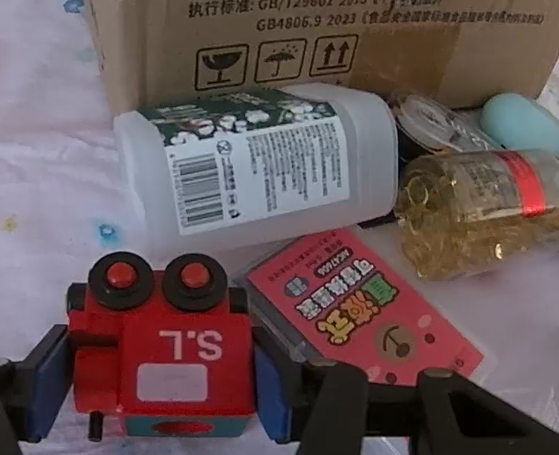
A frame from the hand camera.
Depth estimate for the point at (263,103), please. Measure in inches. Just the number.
6.4
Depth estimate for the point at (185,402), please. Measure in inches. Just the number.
4.8
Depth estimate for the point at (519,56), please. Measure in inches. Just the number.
10.0
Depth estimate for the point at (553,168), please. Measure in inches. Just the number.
7.5
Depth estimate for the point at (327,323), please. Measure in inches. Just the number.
6.7
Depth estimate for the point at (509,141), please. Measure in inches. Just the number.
9.7
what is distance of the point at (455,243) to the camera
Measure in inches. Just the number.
7.0
